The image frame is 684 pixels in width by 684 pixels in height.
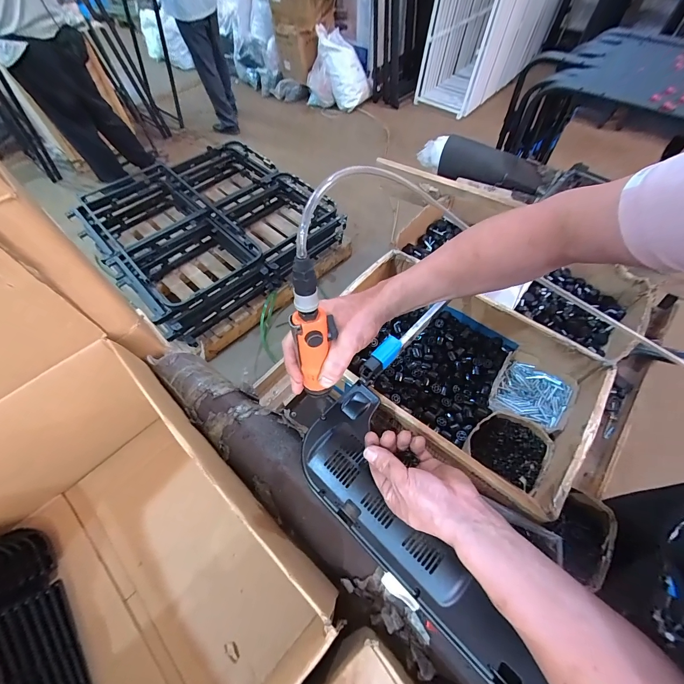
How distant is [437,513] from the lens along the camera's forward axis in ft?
1.14

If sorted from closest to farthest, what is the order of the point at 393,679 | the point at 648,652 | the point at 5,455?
the point at 648,652
the point at 393,679
the point at 5,455

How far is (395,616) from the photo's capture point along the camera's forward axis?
1.347 ft

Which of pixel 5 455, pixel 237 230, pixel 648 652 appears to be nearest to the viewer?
pixel 648 652

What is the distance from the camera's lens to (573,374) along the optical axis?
26.75 inches

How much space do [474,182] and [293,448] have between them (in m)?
0.95

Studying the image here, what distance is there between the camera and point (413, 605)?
0.39 meters

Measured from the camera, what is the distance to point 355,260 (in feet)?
6.35

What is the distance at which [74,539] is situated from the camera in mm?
619

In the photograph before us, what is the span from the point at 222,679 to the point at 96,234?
1921 millimetres

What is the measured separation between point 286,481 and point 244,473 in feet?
0.24

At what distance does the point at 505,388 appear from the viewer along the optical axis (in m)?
0.73

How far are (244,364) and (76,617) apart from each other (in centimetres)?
105.0

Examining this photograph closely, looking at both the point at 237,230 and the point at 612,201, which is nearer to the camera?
the point at 612,201

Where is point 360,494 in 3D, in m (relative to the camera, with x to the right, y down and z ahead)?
(0.025, 0.208, 0.439)

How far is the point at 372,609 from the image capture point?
431 mm

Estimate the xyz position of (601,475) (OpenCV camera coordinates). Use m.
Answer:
(0.559, 0.288, 0.694)

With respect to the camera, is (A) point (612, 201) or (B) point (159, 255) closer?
(A) point (612, 201)

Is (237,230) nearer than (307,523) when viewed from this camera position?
No

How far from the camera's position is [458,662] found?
1.266 feet

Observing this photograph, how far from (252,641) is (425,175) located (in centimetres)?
112.9

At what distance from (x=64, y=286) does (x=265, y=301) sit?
1.16 meters

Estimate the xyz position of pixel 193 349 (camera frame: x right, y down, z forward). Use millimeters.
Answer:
(-679, 36, 1470)
